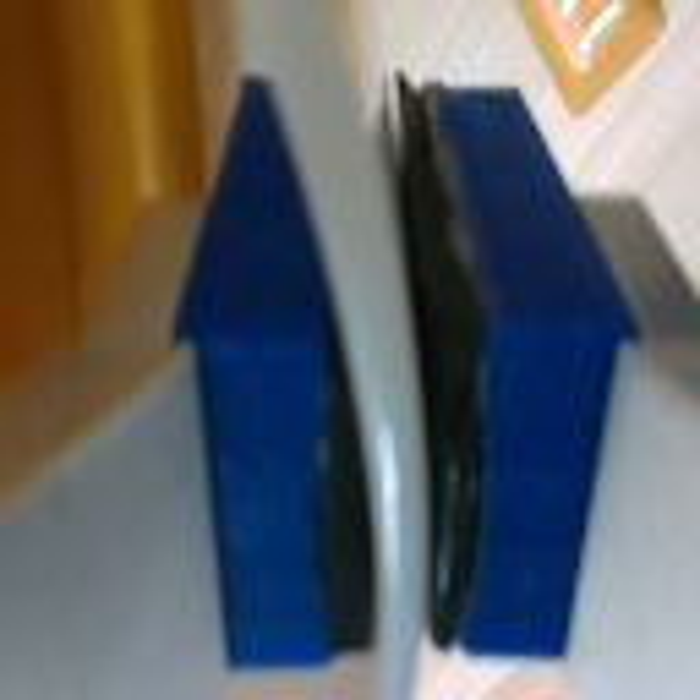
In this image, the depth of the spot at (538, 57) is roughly 32.6 cm.
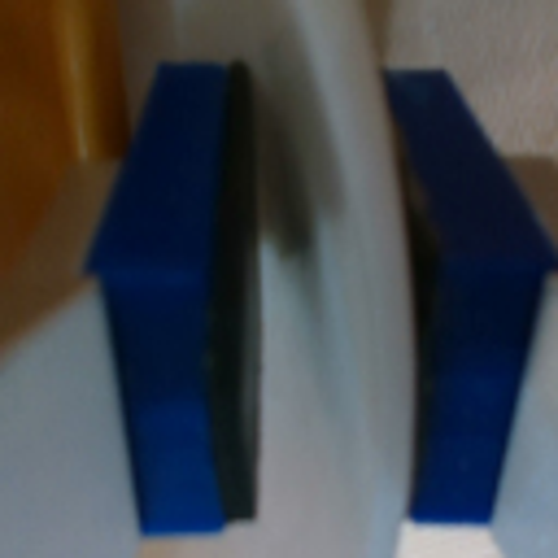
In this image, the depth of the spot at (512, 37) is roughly 8.2 cm.
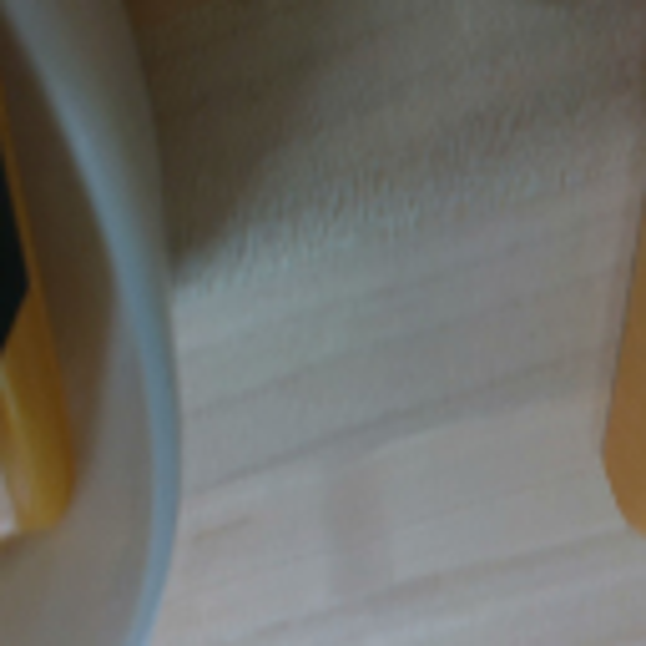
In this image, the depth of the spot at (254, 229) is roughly 11.3 cm.
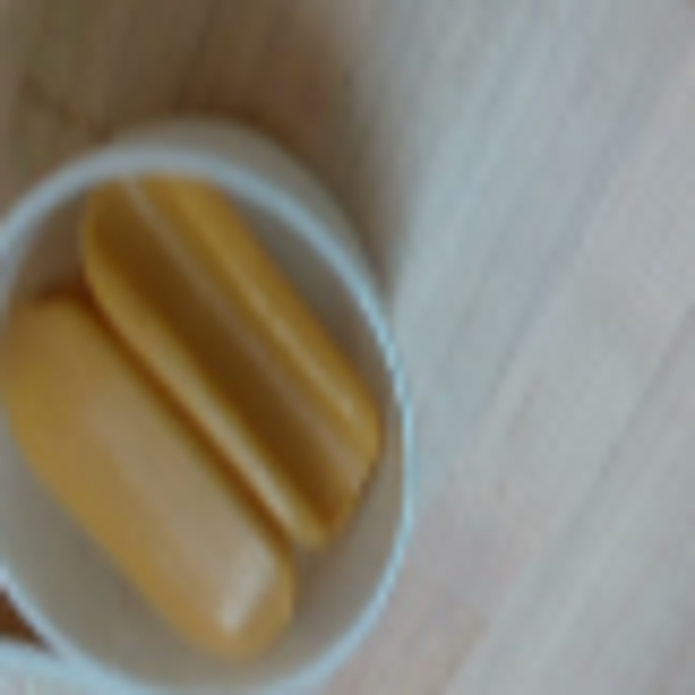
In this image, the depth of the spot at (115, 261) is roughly 26.0 cm.
